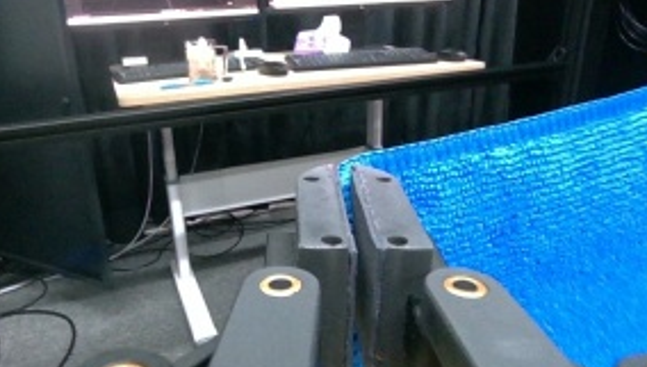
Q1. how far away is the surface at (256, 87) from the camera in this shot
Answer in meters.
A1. approx. 1.161 m

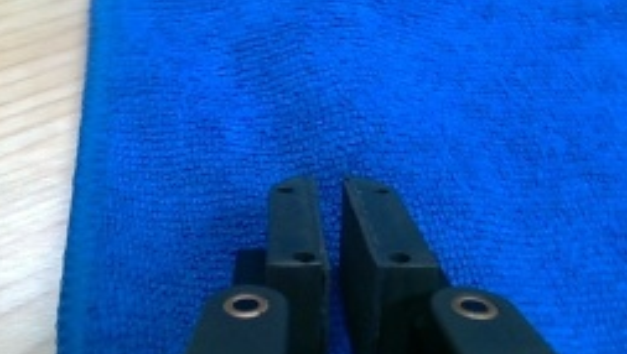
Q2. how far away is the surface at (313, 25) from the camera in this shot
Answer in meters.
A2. approx. 0.146 m

